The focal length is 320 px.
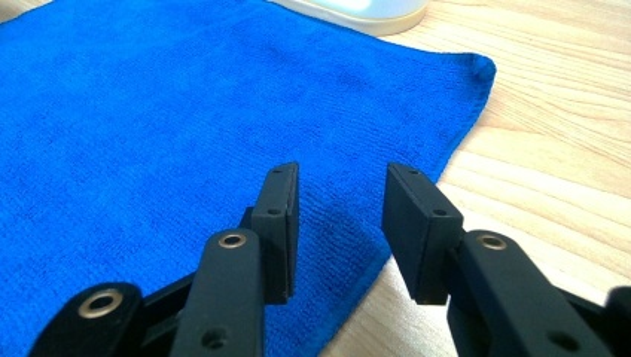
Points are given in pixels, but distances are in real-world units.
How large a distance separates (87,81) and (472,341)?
0.733 feet

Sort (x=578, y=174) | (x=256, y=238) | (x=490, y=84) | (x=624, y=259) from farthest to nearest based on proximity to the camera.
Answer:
1. (x=490, y=84)
2. (x=578, y=174)
3. (x=624, y=259)
4. (x=256, y=238)

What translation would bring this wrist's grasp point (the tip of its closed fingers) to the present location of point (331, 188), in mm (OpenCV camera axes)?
(-2, -2, 25)

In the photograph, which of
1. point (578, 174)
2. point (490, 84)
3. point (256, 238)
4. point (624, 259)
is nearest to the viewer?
point (256, 238)

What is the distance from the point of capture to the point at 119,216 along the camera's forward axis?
0.13 metres

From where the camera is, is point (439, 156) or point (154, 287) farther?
point (439, 156)

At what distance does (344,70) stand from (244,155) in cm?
7.4

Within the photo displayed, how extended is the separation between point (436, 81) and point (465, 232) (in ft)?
0.40

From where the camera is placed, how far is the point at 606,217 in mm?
123

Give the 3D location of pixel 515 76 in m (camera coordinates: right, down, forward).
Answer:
(0.107, -0.054, 0.171)

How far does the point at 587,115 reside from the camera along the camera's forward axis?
0.502ft

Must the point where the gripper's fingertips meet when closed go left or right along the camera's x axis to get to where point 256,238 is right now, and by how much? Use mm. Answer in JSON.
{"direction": "left", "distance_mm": 21}

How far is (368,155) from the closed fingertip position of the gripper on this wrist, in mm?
40

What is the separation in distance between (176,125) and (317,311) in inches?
4.47

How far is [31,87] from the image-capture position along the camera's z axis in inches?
7.35

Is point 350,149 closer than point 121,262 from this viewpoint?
No

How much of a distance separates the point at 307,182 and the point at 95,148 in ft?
0.35

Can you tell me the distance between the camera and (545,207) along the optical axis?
4.99 inches

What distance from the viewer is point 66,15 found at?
9.10 inches

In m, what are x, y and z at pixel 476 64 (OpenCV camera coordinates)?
(0.083, -0.058, 0.166)

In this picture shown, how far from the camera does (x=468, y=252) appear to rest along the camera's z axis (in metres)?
0.07

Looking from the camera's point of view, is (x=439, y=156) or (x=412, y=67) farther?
(x=412, y=67)

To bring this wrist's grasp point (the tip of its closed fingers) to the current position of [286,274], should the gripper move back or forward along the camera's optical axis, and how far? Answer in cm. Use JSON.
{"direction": "back", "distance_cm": 3.6}

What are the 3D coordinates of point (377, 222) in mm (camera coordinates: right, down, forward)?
(24, 17, 127)

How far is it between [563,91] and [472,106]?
0.05 metres

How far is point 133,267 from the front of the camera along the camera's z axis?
121mm

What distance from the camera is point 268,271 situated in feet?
0.25
